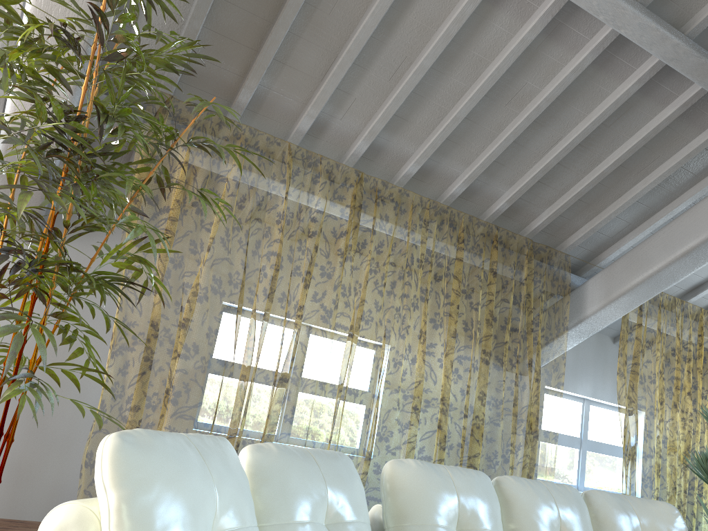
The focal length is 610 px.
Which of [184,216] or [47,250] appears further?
[184,216]

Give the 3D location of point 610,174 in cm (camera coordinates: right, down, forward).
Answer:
(193, -68, 460)

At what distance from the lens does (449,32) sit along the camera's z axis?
3518 mm

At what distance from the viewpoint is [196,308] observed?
9248 mm

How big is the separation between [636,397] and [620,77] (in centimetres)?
1264

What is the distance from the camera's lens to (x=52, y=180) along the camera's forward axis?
6.79 feet

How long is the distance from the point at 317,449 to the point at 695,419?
1173 centimetres

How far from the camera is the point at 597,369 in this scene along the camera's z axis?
635cm

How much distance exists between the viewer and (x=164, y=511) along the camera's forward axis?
1.13 m

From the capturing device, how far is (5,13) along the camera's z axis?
215cm

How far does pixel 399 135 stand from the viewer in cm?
418

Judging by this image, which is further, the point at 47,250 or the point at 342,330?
the point at 342,330

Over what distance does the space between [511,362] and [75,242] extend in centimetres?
748

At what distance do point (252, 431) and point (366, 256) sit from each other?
3219mm

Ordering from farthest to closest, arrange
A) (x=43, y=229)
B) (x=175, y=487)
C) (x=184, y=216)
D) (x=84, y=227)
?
(x=184, y=216)
(x=43, y=229)
(x=84, y=227)
(x=175, y=487)

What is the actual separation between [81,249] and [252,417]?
5453 mm

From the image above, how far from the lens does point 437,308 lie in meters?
9.83

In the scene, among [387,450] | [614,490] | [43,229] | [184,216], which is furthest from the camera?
[184,216]

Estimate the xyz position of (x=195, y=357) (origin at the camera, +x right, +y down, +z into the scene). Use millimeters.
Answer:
(-2329, 1344, 8998)

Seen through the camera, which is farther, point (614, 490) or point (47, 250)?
point (614, 490)

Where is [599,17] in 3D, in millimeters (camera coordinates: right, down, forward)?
(1315, -1329, 3289)

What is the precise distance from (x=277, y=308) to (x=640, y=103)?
21.3 feet

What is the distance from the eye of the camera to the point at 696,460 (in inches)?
166
